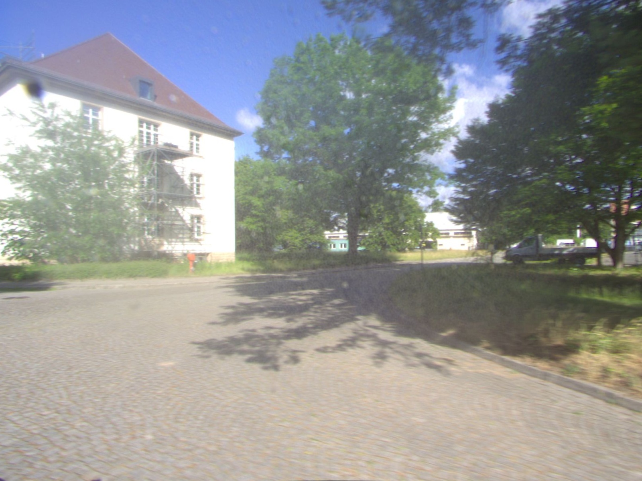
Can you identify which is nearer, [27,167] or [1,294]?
[1,294]

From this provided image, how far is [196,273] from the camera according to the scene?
20.8 metres

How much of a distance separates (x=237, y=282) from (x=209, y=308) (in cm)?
687

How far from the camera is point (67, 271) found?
1883 centimetres

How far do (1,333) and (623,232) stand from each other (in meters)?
20.7

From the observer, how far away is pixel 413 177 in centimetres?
3337

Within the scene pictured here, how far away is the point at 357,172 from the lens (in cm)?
3256

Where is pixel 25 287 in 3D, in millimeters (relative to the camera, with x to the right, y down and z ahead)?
(-12399, 1893, 16887)

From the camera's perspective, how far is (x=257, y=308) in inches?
388

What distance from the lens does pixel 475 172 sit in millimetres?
22602

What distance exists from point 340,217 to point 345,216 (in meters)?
3.82

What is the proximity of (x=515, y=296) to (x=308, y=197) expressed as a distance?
18.8 metres

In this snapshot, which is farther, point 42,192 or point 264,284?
point 42,192

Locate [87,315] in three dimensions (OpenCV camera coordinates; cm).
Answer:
(-527, 163, 902)

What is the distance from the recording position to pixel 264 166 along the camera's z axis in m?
28.1

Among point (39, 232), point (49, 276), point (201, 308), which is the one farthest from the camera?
point (39, 232)

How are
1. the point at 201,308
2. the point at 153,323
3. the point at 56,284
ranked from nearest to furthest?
the point at 153,323 < the point at 201,308 < the point at 56,284

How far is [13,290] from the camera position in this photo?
49.3 ft

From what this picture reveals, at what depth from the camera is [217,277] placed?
778 inches

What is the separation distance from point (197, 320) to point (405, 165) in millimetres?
22873

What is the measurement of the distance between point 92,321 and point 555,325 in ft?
28.1

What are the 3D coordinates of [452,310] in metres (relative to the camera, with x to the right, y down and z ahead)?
(2.83, 1.45, 8.40)

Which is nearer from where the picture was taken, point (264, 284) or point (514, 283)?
point (514, 283)
